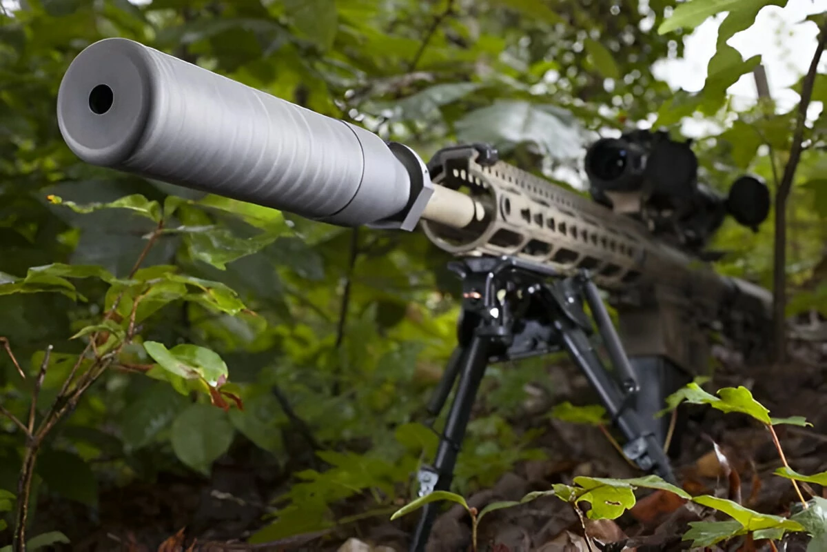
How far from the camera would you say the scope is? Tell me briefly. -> Around 37.6 inches.
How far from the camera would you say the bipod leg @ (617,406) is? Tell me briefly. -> Around 31.0 inches.
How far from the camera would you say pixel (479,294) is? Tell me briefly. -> Around 29.8 inches.
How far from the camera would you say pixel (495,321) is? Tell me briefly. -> Around 29.8 inches.
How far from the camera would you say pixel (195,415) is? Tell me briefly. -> Around 31.5 inches.
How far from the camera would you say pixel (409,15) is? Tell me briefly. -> Around 51.1 inches.
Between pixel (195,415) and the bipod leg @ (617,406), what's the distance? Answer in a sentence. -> My estimate is 12.4 inches.
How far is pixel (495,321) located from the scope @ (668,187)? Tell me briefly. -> Roughly 11.2 inches in a straight line.
